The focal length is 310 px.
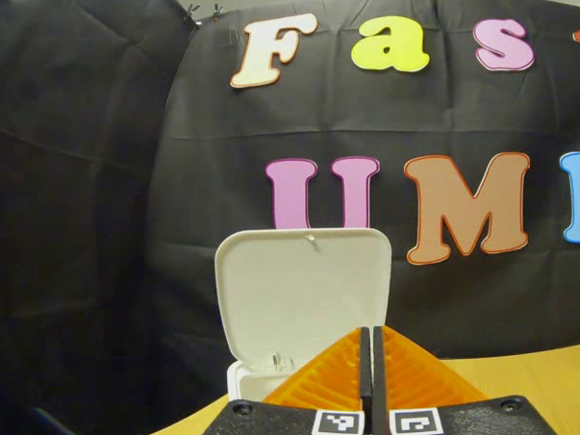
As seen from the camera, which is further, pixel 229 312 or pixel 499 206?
pixel 499 206

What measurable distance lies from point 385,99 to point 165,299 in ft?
3.091

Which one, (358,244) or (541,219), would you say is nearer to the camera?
(358,244)

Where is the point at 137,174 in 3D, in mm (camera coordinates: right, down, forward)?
(-466, -124, 822)

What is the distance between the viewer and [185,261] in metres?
0.883

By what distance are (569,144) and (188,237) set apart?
3.646 feet

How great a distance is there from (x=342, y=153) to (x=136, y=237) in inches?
26.13

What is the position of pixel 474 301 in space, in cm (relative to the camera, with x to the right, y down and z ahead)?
(43.8, 25.6, 63.0)

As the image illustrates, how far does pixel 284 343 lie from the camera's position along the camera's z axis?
341 mm

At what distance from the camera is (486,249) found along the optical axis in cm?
61.4

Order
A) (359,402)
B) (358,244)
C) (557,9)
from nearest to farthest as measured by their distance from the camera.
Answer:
(359,402) → (358,244) → (557,9)

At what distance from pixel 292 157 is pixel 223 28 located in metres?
0.667

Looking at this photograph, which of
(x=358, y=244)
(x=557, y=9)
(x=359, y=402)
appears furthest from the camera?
(x=557, y=9)

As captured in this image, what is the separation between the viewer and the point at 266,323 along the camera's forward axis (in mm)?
337

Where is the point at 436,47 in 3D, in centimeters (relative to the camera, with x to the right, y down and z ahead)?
(38.0, -53.8, 64.6)

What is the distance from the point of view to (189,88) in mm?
912

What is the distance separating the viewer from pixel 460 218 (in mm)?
634

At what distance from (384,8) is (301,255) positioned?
905 mm

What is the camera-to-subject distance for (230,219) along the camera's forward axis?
2.804ft

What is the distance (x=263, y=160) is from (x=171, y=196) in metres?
0.319

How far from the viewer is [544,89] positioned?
1.720ft

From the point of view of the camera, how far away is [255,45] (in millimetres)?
853
